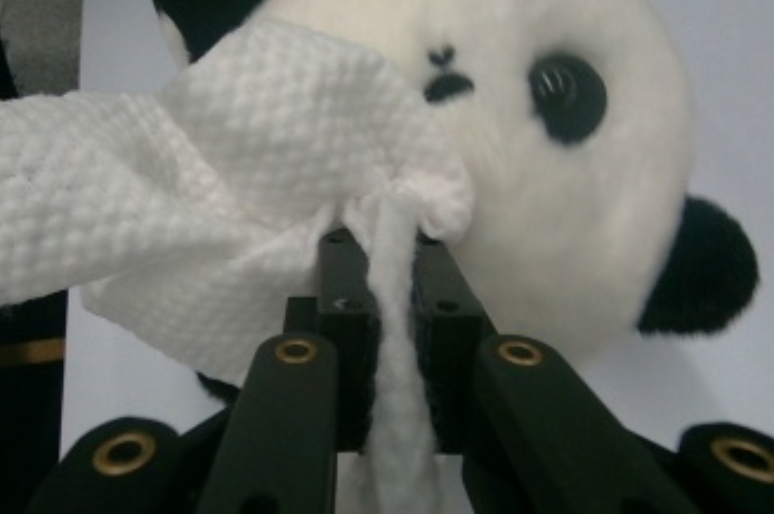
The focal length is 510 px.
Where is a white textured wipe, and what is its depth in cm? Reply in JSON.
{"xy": [164, 199], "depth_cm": 8.9}
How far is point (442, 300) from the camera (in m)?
0.078
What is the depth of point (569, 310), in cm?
10.3
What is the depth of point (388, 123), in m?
0.097
